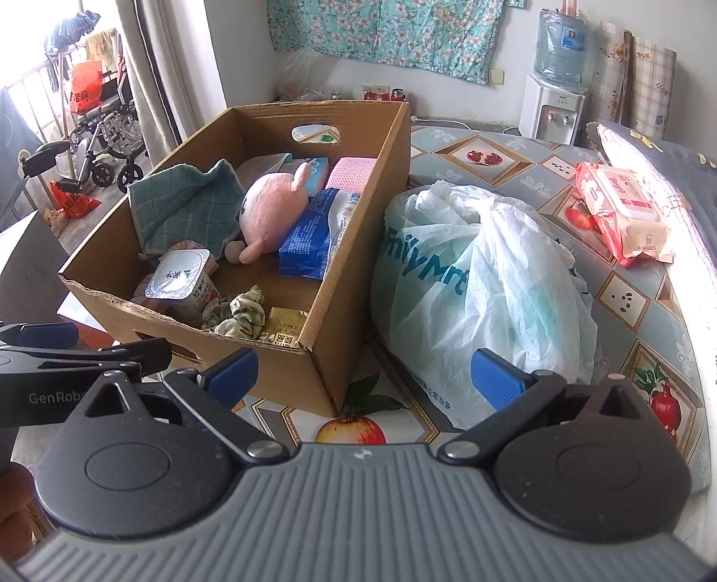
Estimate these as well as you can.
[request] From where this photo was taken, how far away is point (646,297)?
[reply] Estimated at 31 cm.
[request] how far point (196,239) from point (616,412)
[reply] That's roughly 42 cm.
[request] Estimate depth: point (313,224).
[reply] Close to 35 cm.
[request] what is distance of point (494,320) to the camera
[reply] That's 21 cm.
